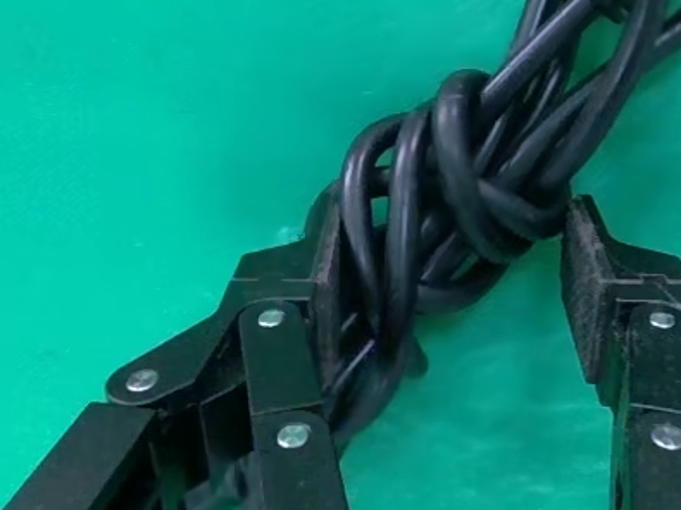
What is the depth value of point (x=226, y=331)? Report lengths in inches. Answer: 4.9 inches
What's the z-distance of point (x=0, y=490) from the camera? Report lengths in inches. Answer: 7.7 inches
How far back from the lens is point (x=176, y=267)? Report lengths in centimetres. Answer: 18.0 centimetres
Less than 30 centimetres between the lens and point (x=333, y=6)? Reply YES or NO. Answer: YES
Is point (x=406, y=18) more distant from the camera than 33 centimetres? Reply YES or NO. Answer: NO
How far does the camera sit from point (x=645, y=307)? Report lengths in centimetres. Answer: 12.1 centimetres
